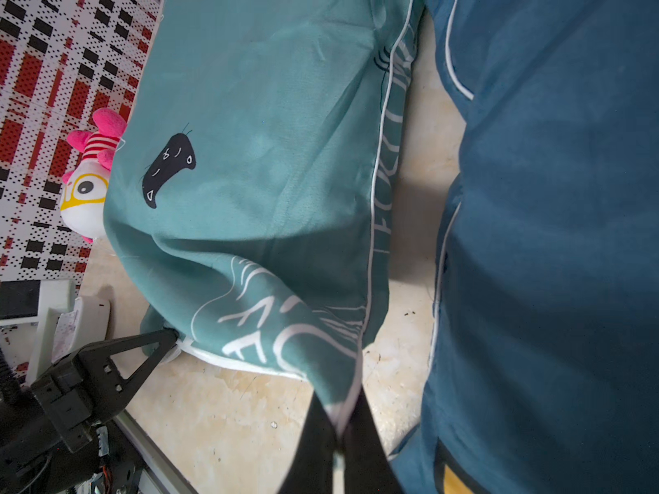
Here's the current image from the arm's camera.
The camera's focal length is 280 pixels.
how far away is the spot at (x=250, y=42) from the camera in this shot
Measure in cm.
Approximately 22.5 cm.

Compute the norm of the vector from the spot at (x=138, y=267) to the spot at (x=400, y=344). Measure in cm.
The distance is about 20.9 cm.

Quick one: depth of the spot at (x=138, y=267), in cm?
Roughly 21.3 cm from the viewpoint.

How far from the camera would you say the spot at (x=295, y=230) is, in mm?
I'd estimate 172 mm.

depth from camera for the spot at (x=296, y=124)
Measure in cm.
18.4 cm from the camera.

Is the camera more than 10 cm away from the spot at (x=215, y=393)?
Yes.

